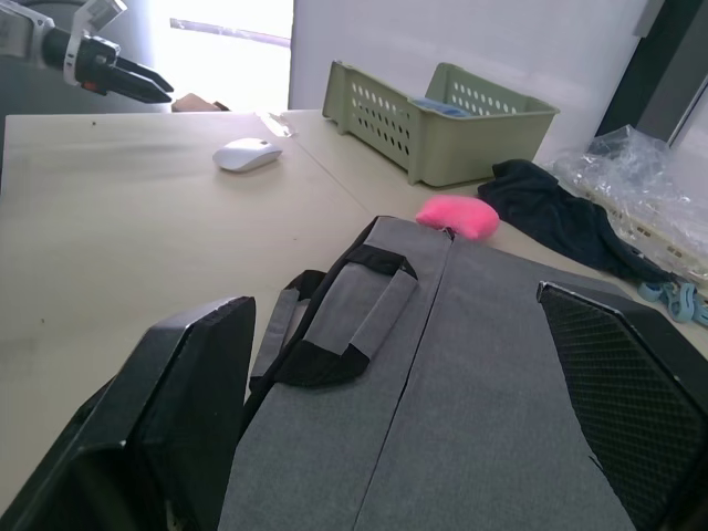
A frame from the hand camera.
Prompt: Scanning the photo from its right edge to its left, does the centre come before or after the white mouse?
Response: before

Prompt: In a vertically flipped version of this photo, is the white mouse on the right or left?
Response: left

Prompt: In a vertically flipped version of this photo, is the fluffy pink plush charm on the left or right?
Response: right

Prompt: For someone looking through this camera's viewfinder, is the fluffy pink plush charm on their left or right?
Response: right

